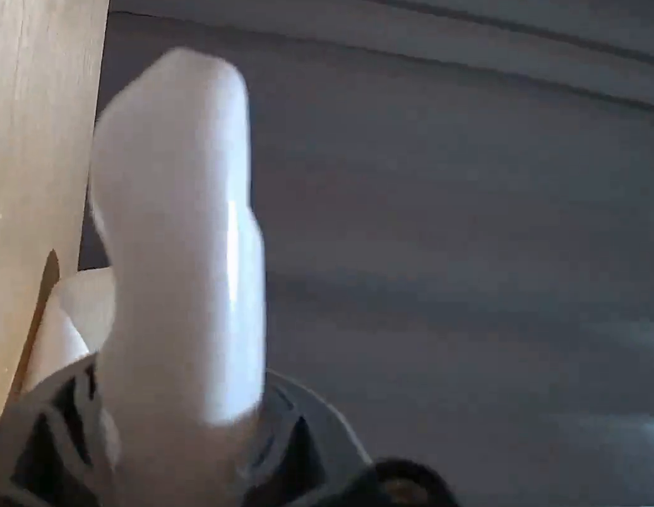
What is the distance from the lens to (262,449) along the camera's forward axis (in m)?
0.099

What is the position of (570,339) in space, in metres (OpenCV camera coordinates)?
(0.460, 0.162, 1.231)

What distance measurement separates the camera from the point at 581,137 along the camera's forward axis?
3.513 ft

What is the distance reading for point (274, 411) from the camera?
106 mm

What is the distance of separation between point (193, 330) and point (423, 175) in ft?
3.242

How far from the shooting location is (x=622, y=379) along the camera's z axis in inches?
51.05

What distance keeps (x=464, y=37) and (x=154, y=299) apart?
94.5 cm

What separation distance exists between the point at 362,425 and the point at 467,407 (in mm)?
202

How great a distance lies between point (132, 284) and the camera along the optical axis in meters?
0.086

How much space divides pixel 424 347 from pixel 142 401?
1.120 m

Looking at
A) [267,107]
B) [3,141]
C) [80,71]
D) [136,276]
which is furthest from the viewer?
[267,107]

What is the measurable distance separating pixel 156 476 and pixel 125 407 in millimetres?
12

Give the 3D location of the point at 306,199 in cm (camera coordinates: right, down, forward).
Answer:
(-2.6, -8.6, 103.0)

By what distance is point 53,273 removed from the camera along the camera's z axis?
321mm

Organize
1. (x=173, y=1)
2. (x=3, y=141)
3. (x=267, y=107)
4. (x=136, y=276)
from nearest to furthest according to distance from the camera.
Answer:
(x=136, y=276) < (x=3, y=141) < (x=173, y=1) < (x=267, y=107)

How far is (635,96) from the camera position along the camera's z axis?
1.035m

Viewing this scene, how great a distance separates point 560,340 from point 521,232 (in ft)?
0.809

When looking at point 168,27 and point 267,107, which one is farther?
point 267,107

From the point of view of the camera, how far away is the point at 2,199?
0.673 ft

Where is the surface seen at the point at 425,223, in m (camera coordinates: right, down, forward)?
(0.171, -0.048, 1.084)

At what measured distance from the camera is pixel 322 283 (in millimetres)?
1095

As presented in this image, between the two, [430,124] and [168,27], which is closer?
[168,27]

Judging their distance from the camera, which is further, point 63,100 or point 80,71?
point 80,71
